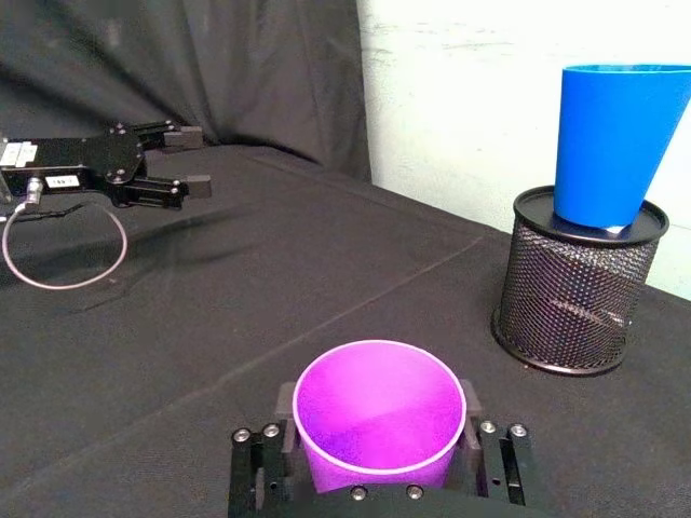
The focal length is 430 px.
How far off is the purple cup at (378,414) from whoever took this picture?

17.2 cm

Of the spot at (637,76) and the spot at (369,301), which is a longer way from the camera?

the spot at (369,301)

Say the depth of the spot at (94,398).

26.9 cm

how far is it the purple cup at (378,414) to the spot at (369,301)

18.4 cm

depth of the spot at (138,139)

36.6 cm

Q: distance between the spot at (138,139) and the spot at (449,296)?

29.8 cm

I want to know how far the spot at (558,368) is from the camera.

26.9 cm

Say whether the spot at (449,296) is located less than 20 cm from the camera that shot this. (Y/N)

N

